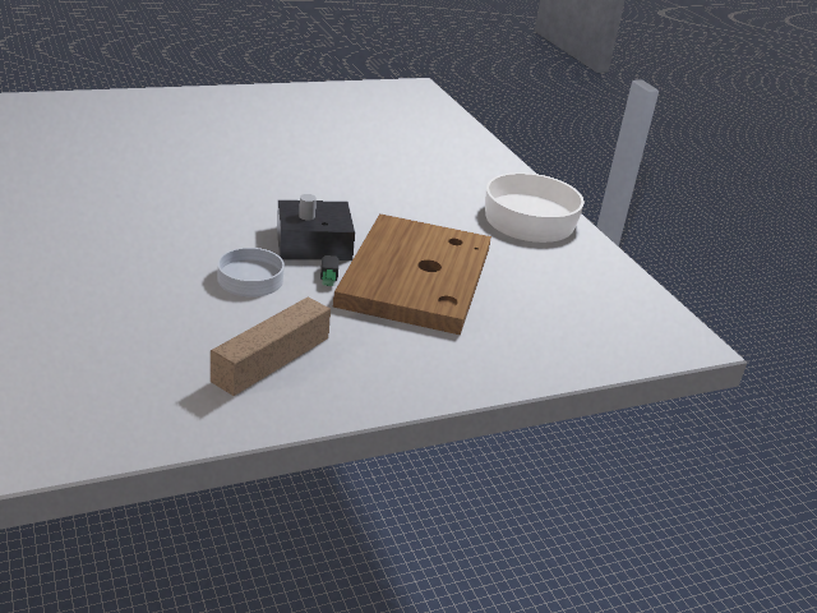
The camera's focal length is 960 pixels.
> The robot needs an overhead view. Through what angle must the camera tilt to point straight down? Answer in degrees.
58 degrees
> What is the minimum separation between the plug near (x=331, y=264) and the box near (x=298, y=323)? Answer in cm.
6 centimetres
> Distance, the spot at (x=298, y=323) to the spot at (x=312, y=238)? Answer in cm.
16 centimetres
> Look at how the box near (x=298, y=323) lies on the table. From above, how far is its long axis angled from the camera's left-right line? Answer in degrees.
53 degrees
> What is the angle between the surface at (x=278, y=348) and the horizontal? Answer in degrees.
89 degrees
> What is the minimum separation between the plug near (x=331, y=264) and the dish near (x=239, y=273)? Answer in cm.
3 centimetres
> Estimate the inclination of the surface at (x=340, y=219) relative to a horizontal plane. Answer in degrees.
0 degrees
